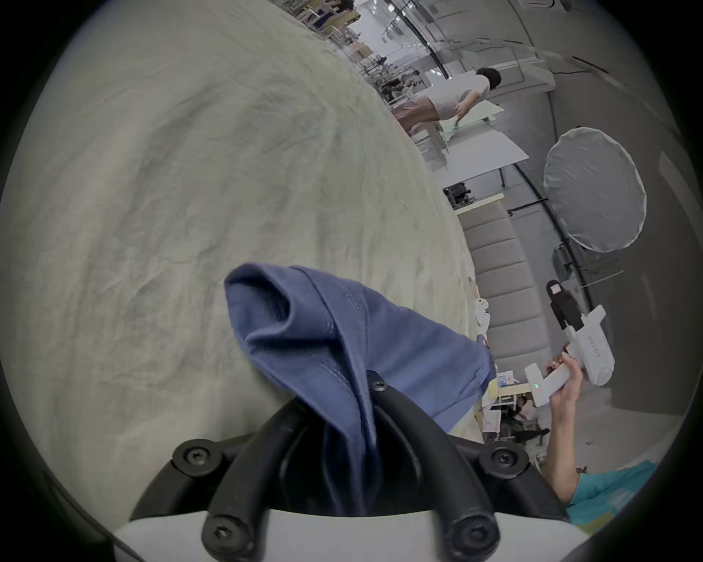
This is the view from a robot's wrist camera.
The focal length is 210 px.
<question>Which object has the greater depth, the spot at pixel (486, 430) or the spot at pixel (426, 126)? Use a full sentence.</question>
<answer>Looking at the spot at pixel (486, 430) and the spot at pixel (426, 126), the one further back is the spot at pixel (426, 126).</answer>
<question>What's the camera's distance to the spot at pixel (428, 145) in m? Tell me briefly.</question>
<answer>The depth of the spot at pixel (428, 145) is 3.27 m.</answer>
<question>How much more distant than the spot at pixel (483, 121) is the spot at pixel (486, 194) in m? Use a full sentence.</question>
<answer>The additional distance from the camera to the spot at pixel (486, 194), beyond the spot at pixel (483, 121), is 5.42 m.</answer>
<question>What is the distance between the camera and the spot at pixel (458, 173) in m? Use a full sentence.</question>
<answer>Measured from the camera, the spot at pixel (458, 173) is 2.52 m away.</answer>
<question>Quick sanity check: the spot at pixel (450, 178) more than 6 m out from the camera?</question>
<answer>No</answer>
